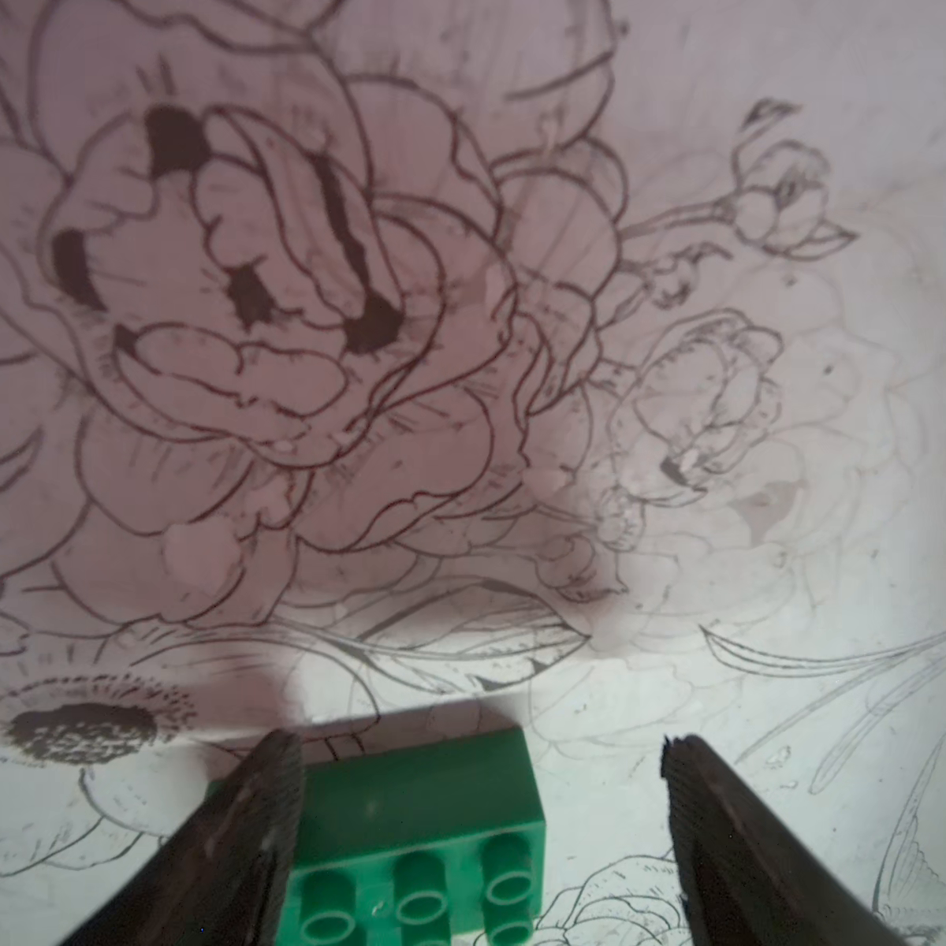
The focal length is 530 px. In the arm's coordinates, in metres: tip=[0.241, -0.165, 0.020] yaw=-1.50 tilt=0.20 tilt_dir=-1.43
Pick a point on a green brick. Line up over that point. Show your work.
Green brick: at (420, 826)
Spot straight below the gripper: (477, 697)
Gap right in the picture ~ -0.013 m
Gap up in the picture ~ -0.013 m
Picture right, in the arm's axes = (cos(yaw), sin(yaw)) = (cos(-1.50), sin(-1.50)) = (0.071, -0.997)
Picture up, in the arm's axes = (-sin(yaw), cos(yaw)) = (0.997, 0.071)
Move = gap right * picture right + gap up * picture up = -0.013 * (0.071, -0.997) + (-0.013) * (0.997, 0.071) = (-0.014, 0.012) m
New position = tip + move = (0.241, -0.165) + (-0.014, 0.012) = (0.227, -0.153) m
Length of the move = sqrt((-0.014)**2 + 0.012**2) = 0.018 m
Already lined up (within 0.02 m)? 0.018 < 0.02, so yes
